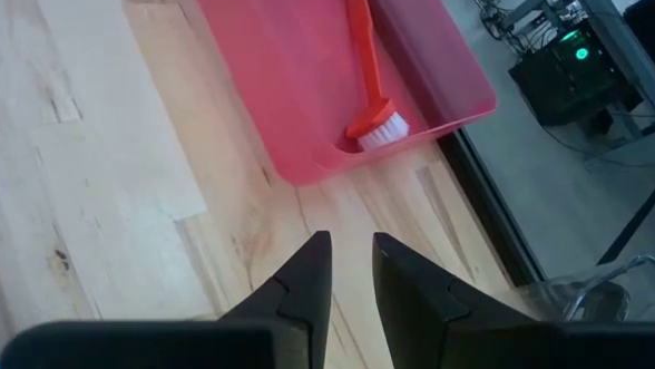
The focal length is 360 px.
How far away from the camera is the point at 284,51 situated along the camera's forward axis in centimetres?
30.4

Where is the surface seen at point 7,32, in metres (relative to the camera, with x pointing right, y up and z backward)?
(-0.173, 0.082, -0.190)

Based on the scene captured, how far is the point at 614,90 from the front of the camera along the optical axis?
2.131 metres

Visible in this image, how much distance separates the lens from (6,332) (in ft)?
0.483

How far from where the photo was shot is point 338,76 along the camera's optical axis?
0.325 meters

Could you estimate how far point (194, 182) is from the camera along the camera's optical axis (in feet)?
0.699

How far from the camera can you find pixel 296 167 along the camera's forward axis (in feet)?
0.764

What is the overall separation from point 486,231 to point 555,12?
281.7 centimetres

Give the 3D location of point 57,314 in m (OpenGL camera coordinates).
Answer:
(-0.121, -0.058, -0.158)

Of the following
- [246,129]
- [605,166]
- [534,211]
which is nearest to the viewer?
[246,129]

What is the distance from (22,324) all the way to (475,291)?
0.182 m

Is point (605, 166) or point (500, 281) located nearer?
point (500, 281)

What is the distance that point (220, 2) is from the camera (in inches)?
9.38

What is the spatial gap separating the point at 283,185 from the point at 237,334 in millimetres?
211

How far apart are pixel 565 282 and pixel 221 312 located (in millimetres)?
239

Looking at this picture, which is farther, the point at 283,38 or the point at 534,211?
the point at 534,211

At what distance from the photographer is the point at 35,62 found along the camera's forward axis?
0.628 ft

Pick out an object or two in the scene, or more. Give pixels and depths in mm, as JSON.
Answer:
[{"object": "red bin", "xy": [285, 94], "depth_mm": 213}]
